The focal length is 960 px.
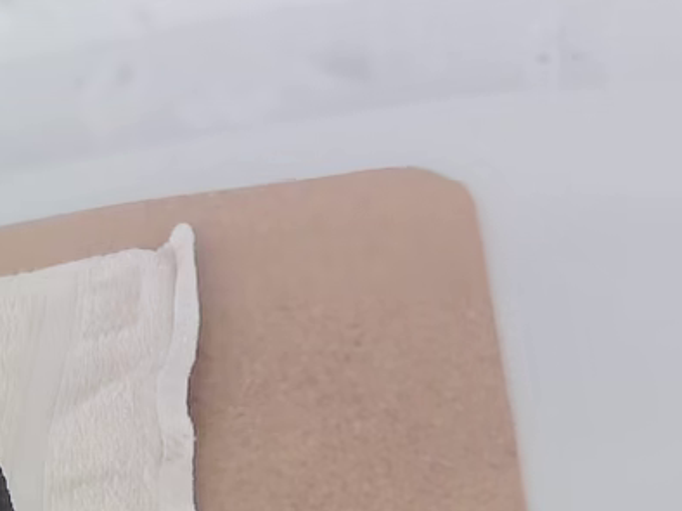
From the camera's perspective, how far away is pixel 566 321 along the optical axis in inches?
15.44

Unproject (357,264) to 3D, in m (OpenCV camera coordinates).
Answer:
(0.007, 0.004, 0.432)

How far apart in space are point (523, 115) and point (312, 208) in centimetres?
12.7

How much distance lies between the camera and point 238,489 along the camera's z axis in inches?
13.93

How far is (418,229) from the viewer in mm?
442

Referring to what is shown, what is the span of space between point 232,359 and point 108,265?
0.097 m

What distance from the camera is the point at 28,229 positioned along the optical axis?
492 mm

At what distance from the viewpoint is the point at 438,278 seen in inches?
16.44

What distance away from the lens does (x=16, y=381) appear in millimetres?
412

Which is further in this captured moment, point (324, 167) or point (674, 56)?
point (674, 56)

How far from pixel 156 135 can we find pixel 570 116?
46.8cm

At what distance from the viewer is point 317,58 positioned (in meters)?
0.801

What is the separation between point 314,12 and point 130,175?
314 millimetres

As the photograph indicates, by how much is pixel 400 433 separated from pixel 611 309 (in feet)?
0.351

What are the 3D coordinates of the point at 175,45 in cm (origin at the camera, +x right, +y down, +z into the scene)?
(-14.3, -17.9, 78.8)

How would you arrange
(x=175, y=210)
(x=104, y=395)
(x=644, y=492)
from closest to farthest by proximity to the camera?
1. (x=644, y=492)
2. (x=104, y=395)
3. (x=175, y=210)

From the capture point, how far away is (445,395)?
371mm

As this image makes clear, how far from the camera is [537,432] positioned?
353 mm

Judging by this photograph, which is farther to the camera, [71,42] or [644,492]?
[71,42]

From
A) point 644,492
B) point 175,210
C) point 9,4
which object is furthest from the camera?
point 9,4

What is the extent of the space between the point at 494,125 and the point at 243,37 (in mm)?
351

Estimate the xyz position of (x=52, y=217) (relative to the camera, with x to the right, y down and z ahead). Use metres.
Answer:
(-0.158, -0.021, 0.496)

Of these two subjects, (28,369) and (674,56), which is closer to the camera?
(28,369)
